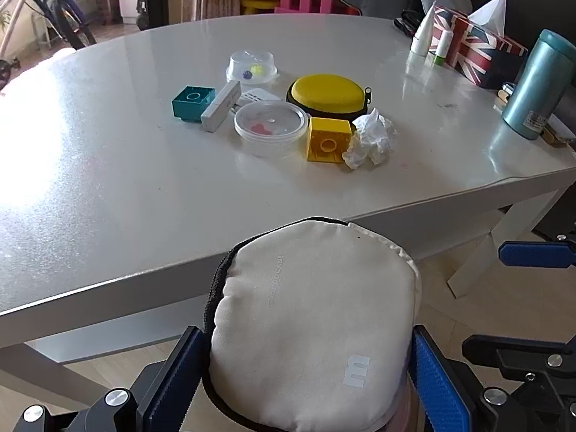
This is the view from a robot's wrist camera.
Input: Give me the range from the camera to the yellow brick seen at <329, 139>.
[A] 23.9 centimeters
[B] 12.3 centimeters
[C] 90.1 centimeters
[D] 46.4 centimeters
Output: A
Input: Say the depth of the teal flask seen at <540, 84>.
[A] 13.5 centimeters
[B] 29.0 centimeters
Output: B
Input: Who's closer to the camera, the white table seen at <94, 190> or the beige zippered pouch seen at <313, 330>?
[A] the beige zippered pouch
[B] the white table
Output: A
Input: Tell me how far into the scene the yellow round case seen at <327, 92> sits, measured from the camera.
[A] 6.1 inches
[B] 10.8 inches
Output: B
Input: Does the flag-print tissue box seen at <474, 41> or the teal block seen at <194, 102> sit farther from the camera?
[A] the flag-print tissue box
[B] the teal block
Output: A
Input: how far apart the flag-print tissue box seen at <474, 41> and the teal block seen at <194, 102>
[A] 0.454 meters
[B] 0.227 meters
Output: A
